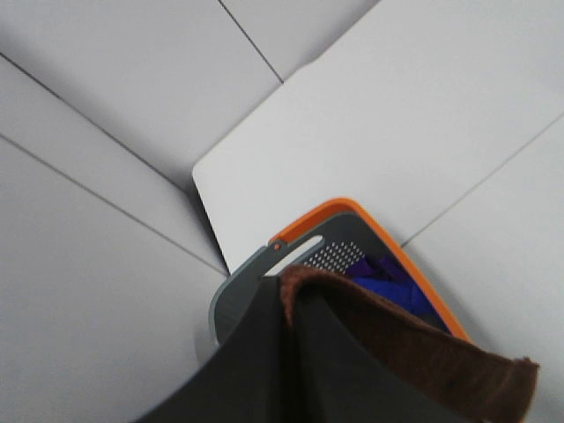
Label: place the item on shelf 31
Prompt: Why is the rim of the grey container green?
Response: It isn't green; it's orange.

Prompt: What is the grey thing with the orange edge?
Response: It looks like an open plastic bin or basket.

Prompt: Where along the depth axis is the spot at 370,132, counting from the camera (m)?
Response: 0.886 m

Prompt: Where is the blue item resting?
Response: The blue item is inside the grey container.

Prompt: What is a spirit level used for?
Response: A spirit level is used to check whether a surface is perfectly horizontal or vertical.

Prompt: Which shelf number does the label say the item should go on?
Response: Shelf 31

